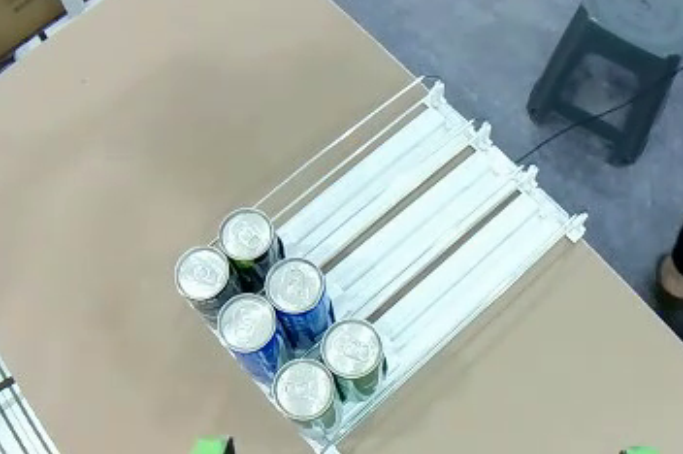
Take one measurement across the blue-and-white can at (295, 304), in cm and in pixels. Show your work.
True span: about 4.5 cm
Edges: (276, 313), (324, 291)
Span in the image = sqrt((324 - 276)^2 + (313 - 291)^2) = 53 px
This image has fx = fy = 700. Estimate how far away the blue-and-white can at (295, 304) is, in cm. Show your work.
Depth = focal length * true span / span in the image = 700 * 4.5 / 53 = 59.4 cm
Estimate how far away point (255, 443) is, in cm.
68.7
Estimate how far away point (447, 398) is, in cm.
70.9
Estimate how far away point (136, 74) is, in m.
0.832
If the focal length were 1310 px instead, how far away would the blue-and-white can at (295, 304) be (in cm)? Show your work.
Depth = focal length * true span / span in the image = 1310 * 4.5 / 53 = 111.2 cm
